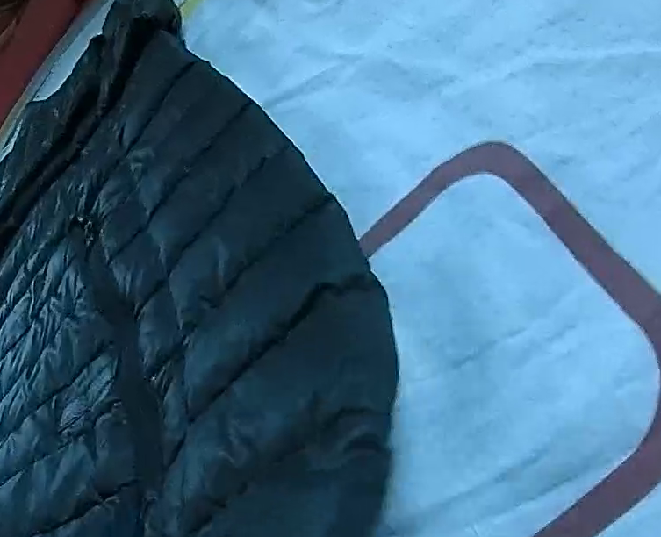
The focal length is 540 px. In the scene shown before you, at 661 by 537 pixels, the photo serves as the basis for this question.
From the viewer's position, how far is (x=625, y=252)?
99 millimetres

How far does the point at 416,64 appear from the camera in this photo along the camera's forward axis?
16.6cm

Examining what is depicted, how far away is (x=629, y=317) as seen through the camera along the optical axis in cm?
9.2

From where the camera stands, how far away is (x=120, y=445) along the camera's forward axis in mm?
140

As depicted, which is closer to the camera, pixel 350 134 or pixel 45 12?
pixel 350 134

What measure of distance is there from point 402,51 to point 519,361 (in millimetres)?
117

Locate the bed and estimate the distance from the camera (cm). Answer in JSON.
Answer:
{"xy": [608, 163], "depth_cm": 10.8}

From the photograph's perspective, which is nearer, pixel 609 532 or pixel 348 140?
pixel 609 532

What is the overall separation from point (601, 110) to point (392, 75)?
0.249 feet

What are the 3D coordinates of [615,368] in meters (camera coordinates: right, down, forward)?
(0.054, 0.015, 0.089)

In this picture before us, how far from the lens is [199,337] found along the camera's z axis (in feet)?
0.466

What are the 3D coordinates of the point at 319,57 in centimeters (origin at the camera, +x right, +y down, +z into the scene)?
(-0.1, -8.6, 20.7)

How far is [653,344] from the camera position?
8.7 cm

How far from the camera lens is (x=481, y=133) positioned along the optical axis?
0.444 ft

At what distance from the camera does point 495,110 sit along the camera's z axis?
0.446ft

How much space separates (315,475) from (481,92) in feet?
0.359

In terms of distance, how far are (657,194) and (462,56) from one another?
0.077m

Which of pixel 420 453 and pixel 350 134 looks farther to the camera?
pixel 350 134
